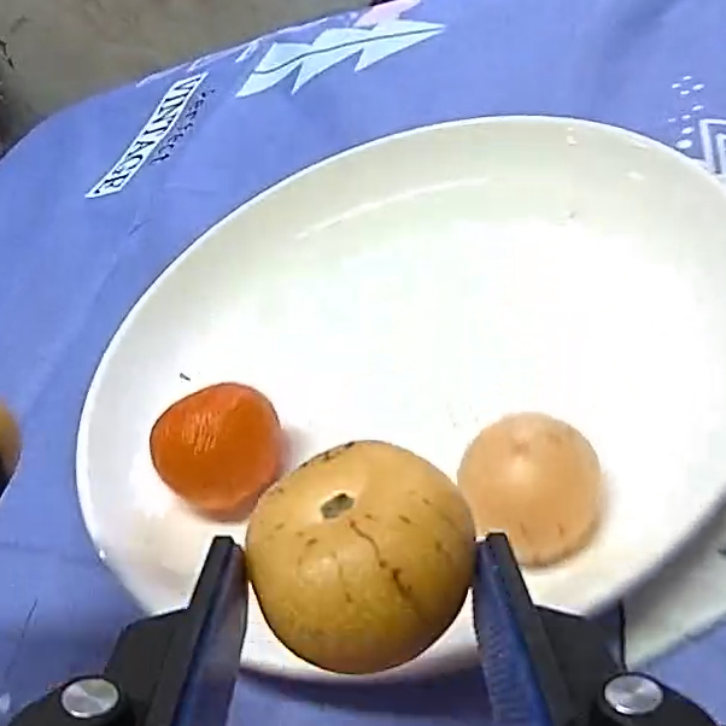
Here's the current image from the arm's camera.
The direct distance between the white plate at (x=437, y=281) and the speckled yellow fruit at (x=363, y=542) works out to 21.1 centimetres.
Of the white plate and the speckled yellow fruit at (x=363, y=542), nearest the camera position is the speckled yellow fruit.
